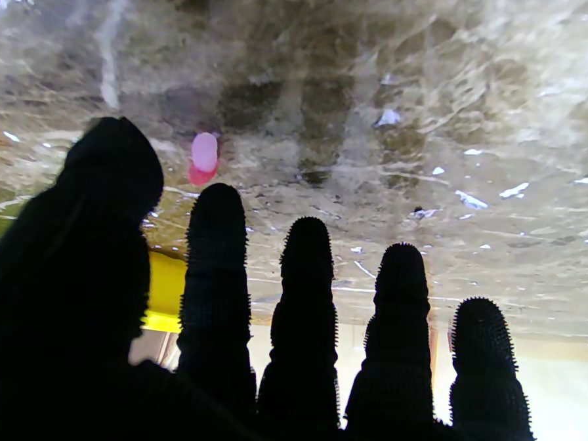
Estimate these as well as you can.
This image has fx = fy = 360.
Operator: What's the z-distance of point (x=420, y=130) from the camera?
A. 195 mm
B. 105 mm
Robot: B.
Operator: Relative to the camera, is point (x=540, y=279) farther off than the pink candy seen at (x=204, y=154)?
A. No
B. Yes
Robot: B.
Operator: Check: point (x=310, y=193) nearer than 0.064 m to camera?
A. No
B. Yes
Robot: A.
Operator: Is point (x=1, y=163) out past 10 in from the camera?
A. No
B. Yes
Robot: A.
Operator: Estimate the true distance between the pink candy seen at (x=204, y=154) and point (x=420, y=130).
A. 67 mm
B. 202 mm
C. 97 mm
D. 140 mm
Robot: A.
